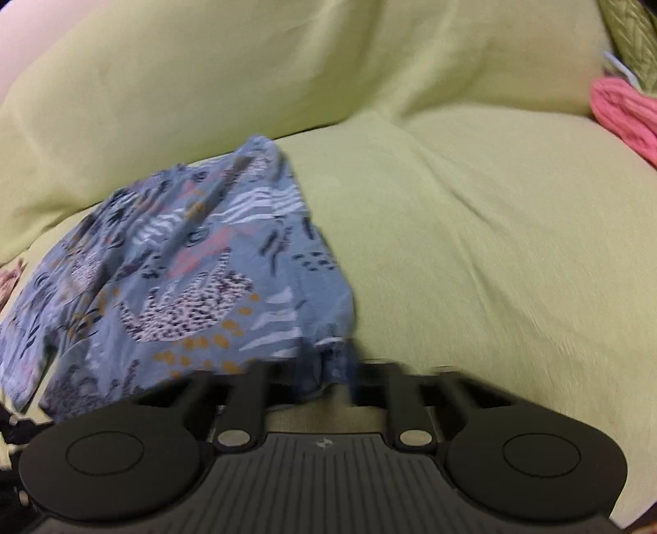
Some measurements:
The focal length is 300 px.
> Can you tell how far the point at x=206, y=84 is from the camera? Answer in a sentence.
Along the camera's viewing axis, the point at x=206, y=84 is 43.0 cm out.
> In the actual world, the point at x=348, y=138 is how far from the point at x=422, y=261? Answer in a sentence.
Taking depth into account, the point at x=348, y=138 and the point at x=422, y=261 are 30.3 cm apart.
> Tell me how far into the scene the point at x=518, y=256 sits, measured from the camera. Answer in a sentence.
The depth at the point at x=518, y=256 is 21.2 cm.
